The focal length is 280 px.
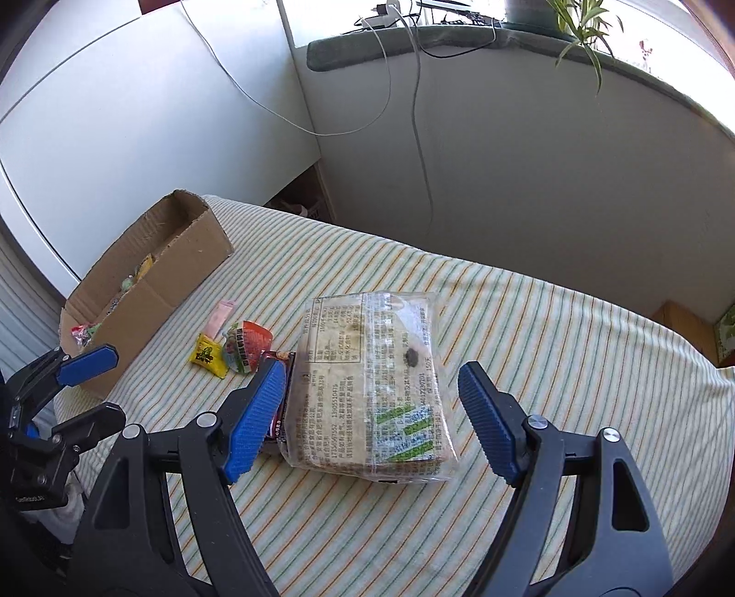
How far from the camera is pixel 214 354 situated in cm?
20.5

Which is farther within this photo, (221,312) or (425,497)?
(221,312)

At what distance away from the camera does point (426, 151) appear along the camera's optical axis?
509mm

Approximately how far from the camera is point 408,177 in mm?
584

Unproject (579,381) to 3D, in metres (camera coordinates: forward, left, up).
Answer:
(0.144, -0.141, -0.062)

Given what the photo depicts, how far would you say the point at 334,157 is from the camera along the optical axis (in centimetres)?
66.1

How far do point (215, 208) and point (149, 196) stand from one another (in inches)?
6.05

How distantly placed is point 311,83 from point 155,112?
0.356 m

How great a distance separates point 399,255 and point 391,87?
401 millimetres

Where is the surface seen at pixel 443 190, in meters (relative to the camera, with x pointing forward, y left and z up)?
(0.554, -0.156, 0.208)

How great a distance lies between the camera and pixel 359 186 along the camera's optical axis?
690 millimetres

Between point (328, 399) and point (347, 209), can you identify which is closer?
point (328, 399)

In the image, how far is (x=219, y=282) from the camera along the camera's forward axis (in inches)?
10.49

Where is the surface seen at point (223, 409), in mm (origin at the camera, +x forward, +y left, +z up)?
(75, 46, -38)

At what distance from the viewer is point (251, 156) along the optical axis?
520mm

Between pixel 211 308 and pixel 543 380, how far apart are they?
0.287 metres

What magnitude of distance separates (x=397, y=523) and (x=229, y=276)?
26.4 centimetres

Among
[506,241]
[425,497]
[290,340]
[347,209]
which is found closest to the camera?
[425,497]

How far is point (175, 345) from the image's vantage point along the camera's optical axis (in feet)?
0.740

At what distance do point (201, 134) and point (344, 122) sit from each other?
1.027ft

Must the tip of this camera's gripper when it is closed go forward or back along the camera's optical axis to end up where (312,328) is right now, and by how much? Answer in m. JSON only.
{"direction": "forward", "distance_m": 0.031}

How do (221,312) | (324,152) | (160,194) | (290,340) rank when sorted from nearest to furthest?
1. (290,340)
2. (221,312)
3. (160,194)
4. (324,152)

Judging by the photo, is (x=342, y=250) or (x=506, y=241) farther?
(x=506, y=241)

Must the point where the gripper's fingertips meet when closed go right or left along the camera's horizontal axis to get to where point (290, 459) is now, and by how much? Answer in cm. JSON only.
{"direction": "left", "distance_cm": 4.4}

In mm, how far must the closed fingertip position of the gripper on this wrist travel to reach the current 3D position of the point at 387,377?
16

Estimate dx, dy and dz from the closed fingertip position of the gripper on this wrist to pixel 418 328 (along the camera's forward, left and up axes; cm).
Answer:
(2.5, -2.6, 1.5)

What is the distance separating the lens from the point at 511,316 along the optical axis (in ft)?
0.612
